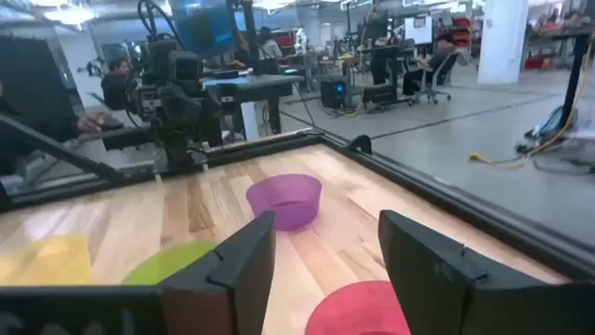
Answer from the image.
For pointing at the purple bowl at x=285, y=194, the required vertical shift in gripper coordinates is down.
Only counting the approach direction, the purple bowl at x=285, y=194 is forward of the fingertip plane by 38 centimeters.
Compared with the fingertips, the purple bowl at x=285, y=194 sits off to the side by 3 centimeters to the left.
